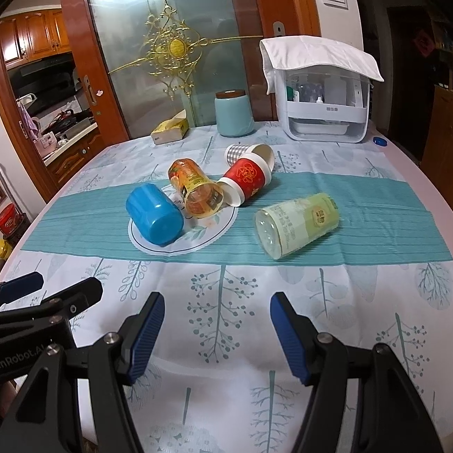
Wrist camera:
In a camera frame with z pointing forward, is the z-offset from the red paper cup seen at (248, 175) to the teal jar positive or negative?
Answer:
Positive
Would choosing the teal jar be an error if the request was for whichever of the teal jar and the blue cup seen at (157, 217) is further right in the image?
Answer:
No
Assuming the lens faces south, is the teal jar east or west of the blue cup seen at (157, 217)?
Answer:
West
